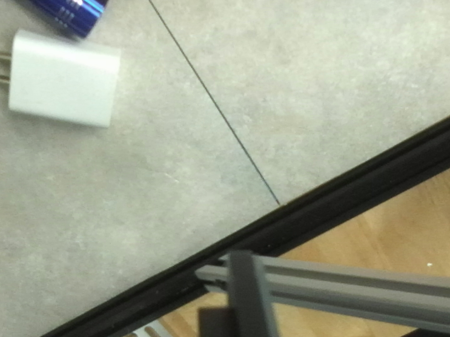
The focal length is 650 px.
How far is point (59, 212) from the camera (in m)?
0.396
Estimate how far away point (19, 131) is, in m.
0.366
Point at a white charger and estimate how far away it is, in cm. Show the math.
Location: (60, 80)
Opposite edges: (43, 116), (57, 39)
Apparent size = sqrt((57 - 43)^2 + (116 - 39)^2) = 78 px
Actual size: about 3.9 cm
Distance from the camera = focal length * actual size / apparent size = 650 * 3.9 / 78 = 32.5 cm
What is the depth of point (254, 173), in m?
0.391
